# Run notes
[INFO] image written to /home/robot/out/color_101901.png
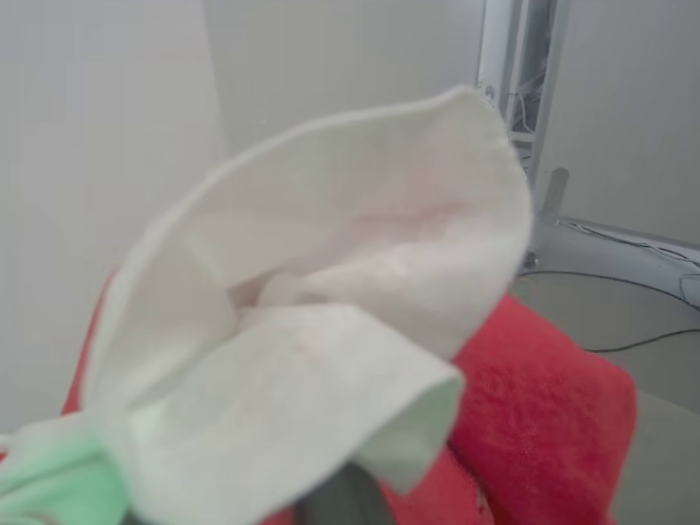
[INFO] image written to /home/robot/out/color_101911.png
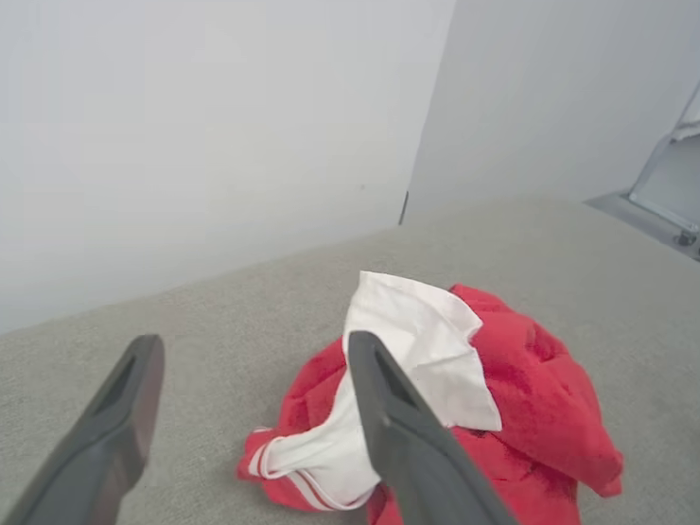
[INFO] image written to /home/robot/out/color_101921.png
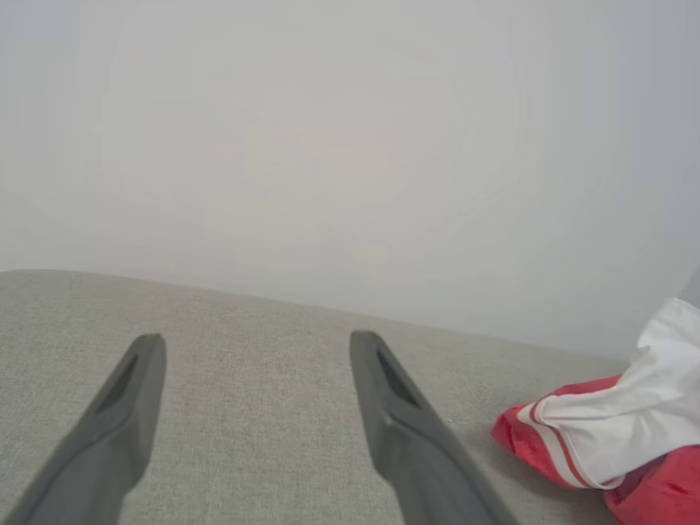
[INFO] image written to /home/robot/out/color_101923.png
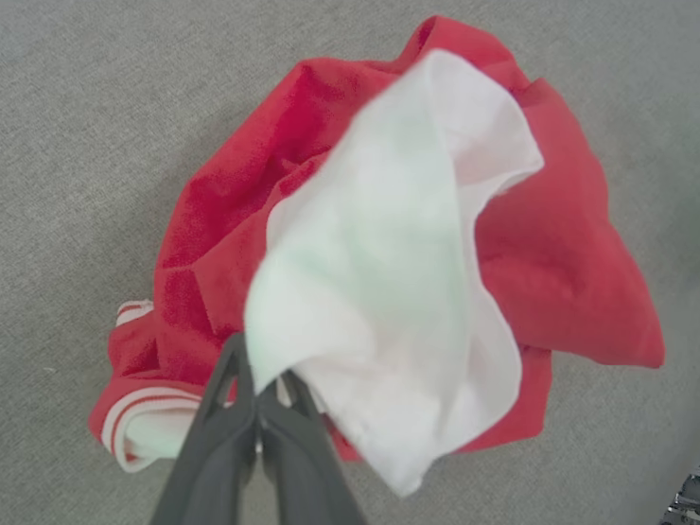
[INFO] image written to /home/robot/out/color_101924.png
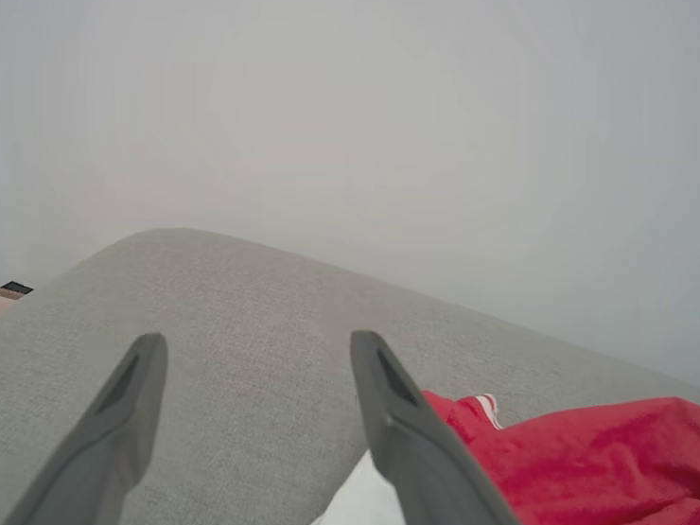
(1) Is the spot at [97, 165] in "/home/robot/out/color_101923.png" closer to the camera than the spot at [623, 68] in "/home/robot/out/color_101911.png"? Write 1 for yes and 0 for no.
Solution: 1
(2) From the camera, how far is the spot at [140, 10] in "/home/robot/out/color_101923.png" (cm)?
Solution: ~24.1 cm
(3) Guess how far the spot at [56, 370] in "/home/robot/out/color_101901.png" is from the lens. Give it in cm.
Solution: ~43.1 cm
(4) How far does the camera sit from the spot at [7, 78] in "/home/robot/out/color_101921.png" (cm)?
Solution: ~47.2 cm
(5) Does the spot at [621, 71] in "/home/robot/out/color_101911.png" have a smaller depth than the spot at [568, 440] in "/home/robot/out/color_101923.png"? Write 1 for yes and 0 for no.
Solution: 0
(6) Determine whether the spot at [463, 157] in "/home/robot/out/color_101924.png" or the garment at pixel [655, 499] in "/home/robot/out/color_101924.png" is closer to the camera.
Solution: the garment at pixel [655, 499] in "/home/robot/out/color_101924.png"
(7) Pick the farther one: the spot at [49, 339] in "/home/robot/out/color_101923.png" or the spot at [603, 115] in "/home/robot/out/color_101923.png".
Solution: the spot at [603, 115] in "/home/robot/out/color_101923.png"
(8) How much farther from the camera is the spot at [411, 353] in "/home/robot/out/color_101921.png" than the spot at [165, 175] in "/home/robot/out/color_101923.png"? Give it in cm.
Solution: 21.6 cm
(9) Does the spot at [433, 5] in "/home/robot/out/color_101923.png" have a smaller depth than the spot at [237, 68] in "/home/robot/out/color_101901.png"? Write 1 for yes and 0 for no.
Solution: 1
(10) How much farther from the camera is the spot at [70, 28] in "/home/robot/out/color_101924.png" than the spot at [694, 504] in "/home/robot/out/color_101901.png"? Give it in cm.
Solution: 9.7 cm
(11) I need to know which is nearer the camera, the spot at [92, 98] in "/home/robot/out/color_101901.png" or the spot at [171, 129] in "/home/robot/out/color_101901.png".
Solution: the spot at [92, 98] in "/home/robot/out/color_101901.png"
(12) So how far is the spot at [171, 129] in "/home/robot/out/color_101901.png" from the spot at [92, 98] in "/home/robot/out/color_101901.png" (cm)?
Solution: ~9.0 cm
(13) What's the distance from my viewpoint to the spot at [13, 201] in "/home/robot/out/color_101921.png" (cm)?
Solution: ~53.8 cm
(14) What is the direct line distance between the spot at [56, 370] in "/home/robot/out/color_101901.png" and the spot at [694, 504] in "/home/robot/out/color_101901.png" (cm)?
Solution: ~63.8 cm
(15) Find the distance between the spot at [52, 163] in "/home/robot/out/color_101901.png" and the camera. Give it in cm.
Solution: ~36.3 cm
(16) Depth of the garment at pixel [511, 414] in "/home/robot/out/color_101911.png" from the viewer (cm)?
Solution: ~24.1 cm
